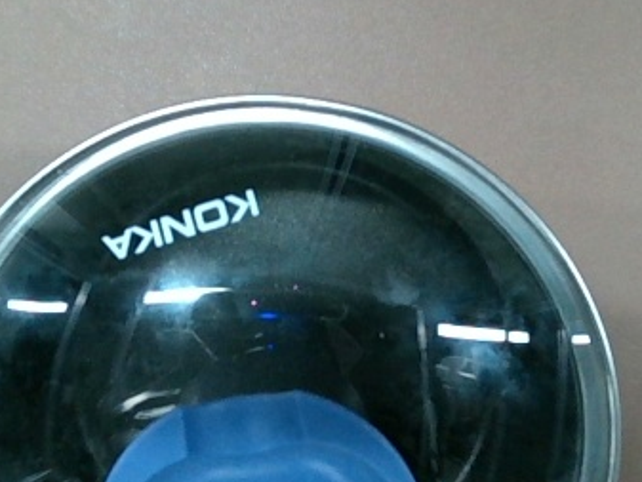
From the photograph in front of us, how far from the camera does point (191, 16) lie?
0.25m

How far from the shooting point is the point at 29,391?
174 millimetres

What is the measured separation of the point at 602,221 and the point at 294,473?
17.2cm

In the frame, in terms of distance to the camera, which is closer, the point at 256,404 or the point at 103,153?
the point at 256,404

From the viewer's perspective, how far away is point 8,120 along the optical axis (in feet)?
0.82

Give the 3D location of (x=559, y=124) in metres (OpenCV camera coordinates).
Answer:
(0.081, -0.039, 0.256)

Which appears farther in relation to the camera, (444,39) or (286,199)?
(444,39)

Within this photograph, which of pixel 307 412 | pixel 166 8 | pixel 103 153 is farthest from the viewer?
pixel 166 8

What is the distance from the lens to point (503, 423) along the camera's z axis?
17.8cm

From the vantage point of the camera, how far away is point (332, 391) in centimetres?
16.4

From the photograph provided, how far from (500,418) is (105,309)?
0.10 m

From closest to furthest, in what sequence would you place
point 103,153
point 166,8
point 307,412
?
1. point 307,412
2. point 103,153
3. point 166,8

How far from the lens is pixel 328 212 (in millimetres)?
174

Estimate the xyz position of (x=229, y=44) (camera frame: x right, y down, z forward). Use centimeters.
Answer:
(-3.1, -6.5, 25.1)

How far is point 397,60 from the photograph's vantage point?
0.25 metres

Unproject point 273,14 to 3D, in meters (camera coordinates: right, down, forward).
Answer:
(-0.016, -0.075, 0.250)

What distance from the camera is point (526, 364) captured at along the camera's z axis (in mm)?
177

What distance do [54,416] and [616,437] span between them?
136mm

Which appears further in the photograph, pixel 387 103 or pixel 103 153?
pixel 387 103

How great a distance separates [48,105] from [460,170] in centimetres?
15.2

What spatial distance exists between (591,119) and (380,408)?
0.456ft

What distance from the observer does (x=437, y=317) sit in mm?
177

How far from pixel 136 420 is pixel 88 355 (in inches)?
0.76
